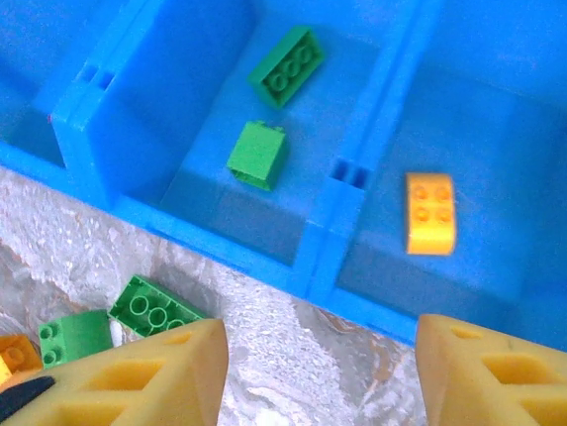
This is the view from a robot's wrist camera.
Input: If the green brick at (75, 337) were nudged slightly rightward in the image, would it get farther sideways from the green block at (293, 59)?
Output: No.
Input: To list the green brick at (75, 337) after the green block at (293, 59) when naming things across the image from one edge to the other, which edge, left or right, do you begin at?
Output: Right.
